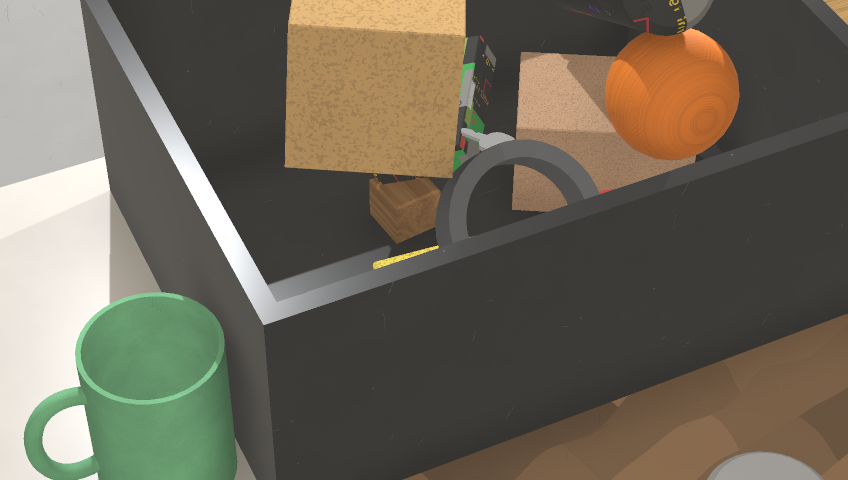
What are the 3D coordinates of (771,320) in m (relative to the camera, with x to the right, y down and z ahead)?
(0.211, 0.049, 1.122)

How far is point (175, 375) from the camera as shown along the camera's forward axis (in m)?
1.067

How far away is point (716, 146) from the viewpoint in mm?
1259

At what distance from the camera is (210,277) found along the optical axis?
1006 mm

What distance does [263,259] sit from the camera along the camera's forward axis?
1181 millimetres

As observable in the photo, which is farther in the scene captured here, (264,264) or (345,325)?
(264,264)

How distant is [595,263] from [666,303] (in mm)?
76

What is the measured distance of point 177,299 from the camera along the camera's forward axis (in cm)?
101.9

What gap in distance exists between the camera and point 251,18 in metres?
1.168

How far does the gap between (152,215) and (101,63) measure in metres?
0.097

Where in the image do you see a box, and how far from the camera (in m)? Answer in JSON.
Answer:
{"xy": [374, 85], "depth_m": 1.023}

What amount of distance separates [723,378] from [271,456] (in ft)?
0.953

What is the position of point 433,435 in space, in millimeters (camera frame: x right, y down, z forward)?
(5, 111, 1046)

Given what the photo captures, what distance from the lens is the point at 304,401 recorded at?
0.974m

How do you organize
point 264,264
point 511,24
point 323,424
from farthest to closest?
point 511,24, point 264,264, point 323,424

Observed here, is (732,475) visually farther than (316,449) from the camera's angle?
No

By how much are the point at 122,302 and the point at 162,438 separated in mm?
82

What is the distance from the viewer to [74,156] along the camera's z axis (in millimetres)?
1441
